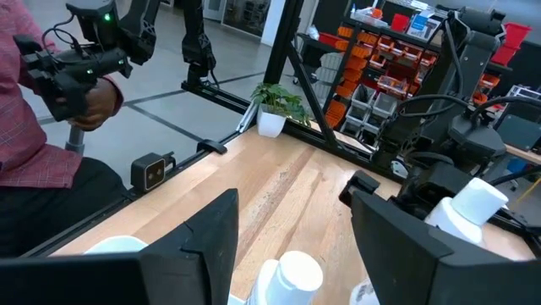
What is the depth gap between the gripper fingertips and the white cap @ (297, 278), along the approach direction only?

0.021 meters

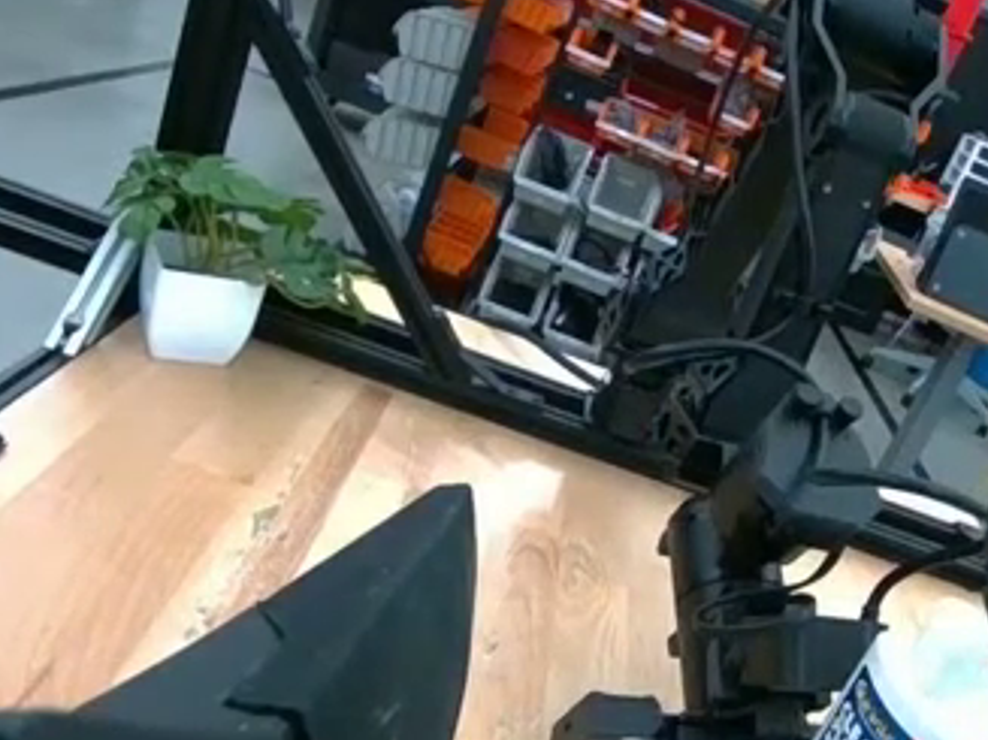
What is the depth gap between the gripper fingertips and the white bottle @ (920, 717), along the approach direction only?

0.188 meters

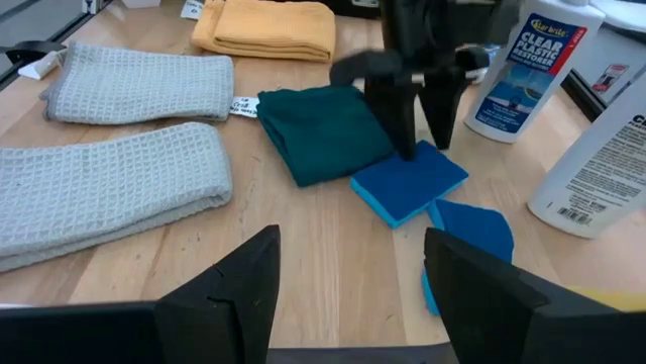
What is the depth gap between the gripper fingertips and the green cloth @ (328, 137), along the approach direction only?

0.232 meters

